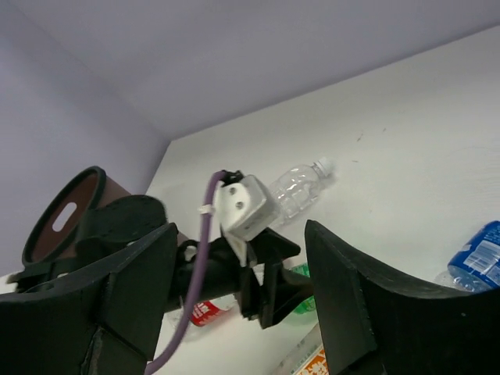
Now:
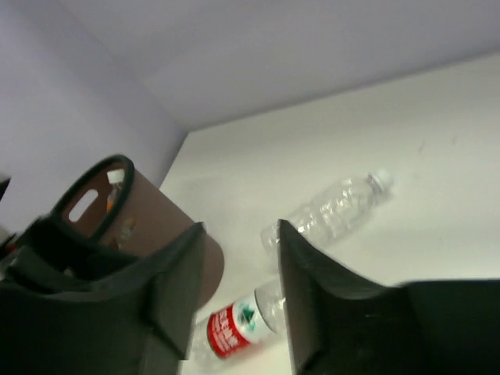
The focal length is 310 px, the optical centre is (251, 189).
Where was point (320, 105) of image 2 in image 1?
[281, 108]
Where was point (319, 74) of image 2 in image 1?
[276, 81]
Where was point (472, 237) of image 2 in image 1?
[393, 205]
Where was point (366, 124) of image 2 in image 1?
[317, 122]
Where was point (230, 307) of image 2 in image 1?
hidden
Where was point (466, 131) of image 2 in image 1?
[393, 120]
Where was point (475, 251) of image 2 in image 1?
[395, 216]
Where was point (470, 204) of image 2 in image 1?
[393, 179]
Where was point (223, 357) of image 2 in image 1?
[198, 324]
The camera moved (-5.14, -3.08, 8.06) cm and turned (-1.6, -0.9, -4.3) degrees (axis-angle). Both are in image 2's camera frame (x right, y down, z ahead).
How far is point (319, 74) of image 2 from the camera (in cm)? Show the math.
In image 1: (276, 81)
Lens distortion: small
Without the rotation = (276, 81) rotated by (1.6, 0.9, 4.3) degrees = (290, 73)
Parallax in x = 290 - 319 = -29 px
Pixels from centre = 290 - 251 = 39 px
Depth = (focal length × move right - pixels from centre × move ahead) / parallax = (310 × (-5.14) - 39 × 8.06) / (-29) = (-1593.4 - 314.34) / (-29) = -1907.74 / (-29) = 65.8 cm
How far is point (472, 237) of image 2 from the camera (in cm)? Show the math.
In image 1: (393, 205)
Lens distortion: small
Without the rotation = (393, 205) rotated by (1.6, 0.9, 4.3) degrees = (397, 207)
Parallax in x = 397 - 472 = -75 px
Pixels from centre = 397 - 251 = 146 px
Depth = (focal length × move right - pixels from centre × move ahead) / parallax = (310 × (-5.14) - 146 × 8.06) / (-75) = (-1593.4 - 1176.76) / (-75) = -2770.16 / (-75) = 36.9 cm
